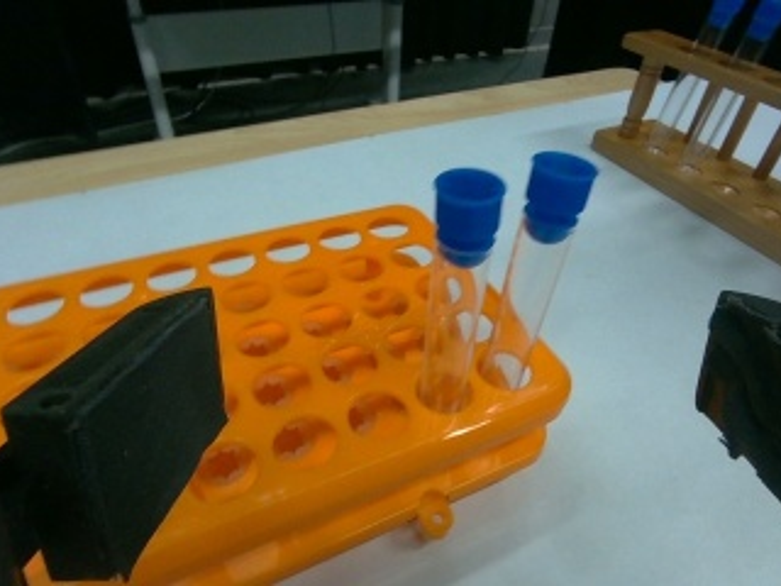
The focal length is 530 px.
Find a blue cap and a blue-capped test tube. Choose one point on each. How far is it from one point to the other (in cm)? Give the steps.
Blue cap: at (562, 177), depth ≈ 12.6 cm
Blue-capped test tube: at (469, 189), depth ≈ 12.4 cm
Gap in the image plane ≈ 2.3 cm
Depth gap = 12.6 - 12.4 = 0.2 cm
Straight-line distance = √(gap in the image plane² + depth gap²) = √(2.3² + 0.2²) = 2.3 cm
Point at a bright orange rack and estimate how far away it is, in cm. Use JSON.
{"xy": [335, 462], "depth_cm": 14.5}
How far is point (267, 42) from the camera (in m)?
1.598
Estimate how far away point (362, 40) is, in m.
1.739
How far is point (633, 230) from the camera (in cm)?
33.2
